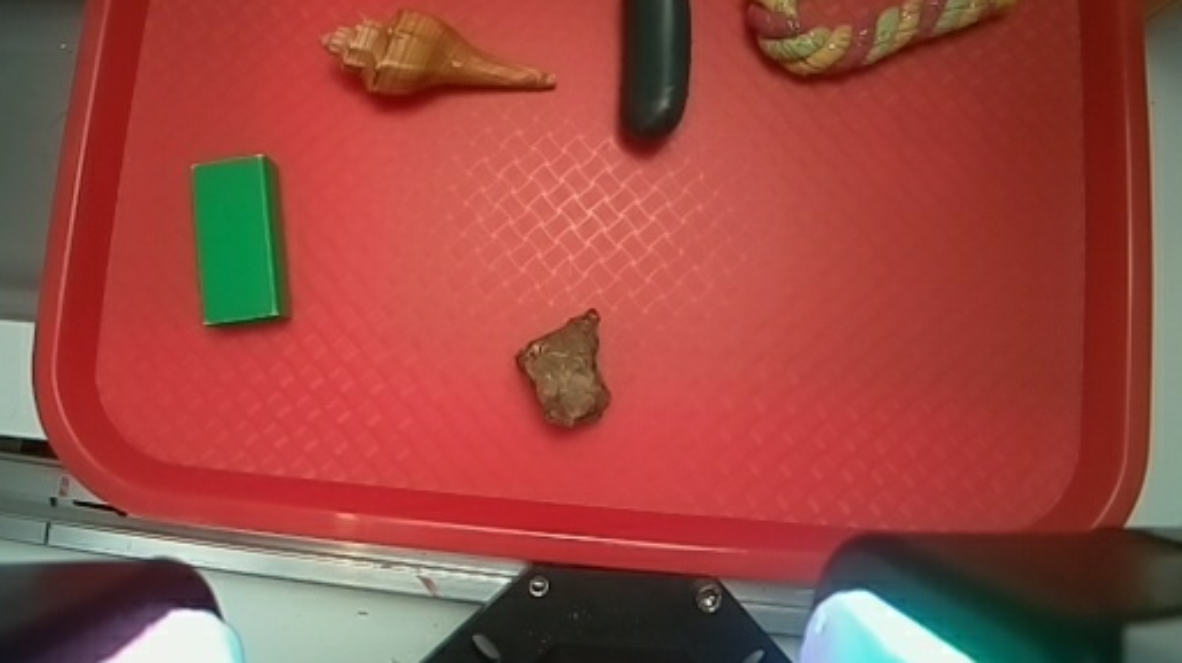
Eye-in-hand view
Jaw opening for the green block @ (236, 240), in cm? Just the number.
3.5
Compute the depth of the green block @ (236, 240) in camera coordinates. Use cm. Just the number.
30.0
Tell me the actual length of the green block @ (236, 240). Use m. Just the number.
0.066
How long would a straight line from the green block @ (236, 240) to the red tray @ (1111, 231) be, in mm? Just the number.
348
